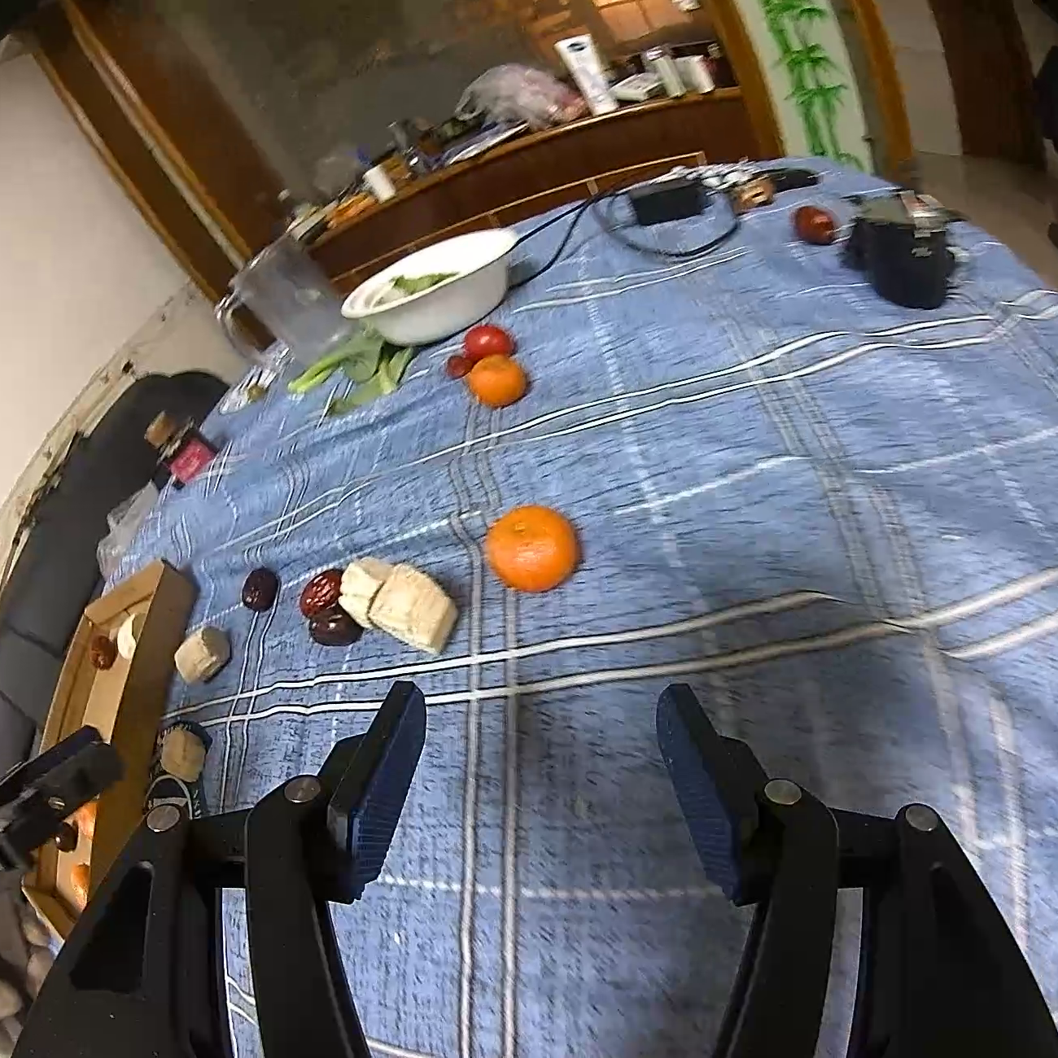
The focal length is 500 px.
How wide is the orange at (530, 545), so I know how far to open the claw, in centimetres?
Looks like 3 centimetres.
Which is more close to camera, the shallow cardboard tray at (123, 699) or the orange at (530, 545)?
The orange sits closer.
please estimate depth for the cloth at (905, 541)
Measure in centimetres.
That's 14 centimetres.
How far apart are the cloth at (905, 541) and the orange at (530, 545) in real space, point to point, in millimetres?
About 136 millimetres apart.
